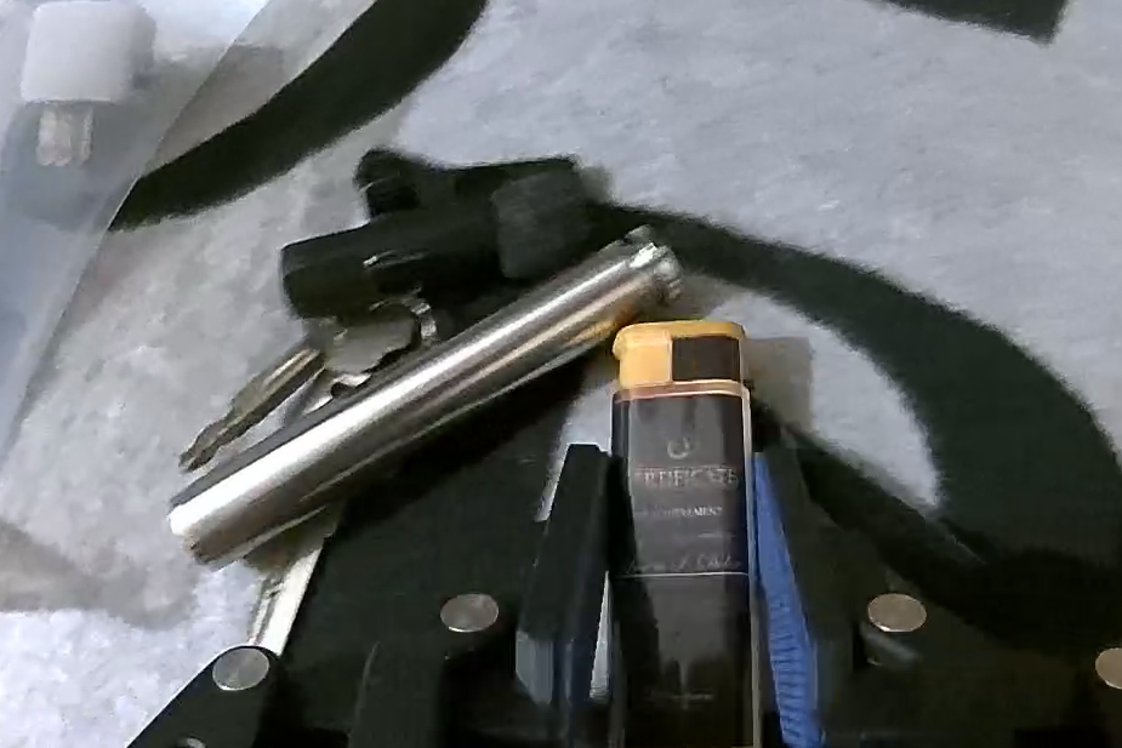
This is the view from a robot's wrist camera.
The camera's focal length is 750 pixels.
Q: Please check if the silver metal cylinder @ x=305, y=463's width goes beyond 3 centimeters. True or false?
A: False
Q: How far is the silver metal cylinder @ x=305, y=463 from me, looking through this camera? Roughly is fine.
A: Around 0.11 meters
